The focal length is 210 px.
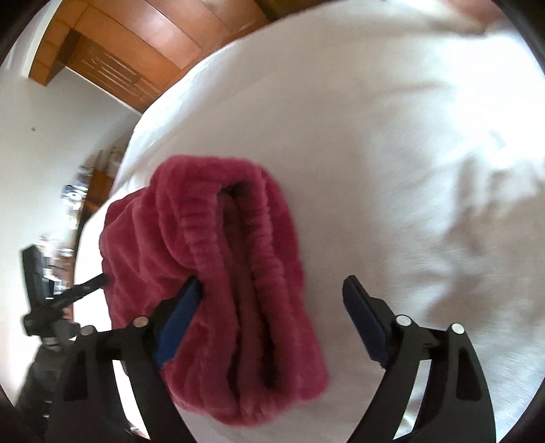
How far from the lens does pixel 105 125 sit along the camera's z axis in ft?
6.991

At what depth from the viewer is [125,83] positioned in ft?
6.822

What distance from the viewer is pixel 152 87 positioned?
2294 mm

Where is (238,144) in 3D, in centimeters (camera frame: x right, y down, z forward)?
(-6.2, -14.7, 34.9)

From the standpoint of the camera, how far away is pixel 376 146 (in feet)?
0.771

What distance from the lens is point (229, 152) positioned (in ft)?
1.165

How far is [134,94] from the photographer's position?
233.3 centimetres

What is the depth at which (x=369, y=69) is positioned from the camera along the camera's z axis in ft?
0.836

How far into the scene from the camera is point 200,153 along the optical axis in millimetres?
391

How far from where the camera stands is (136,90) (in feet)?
7.411
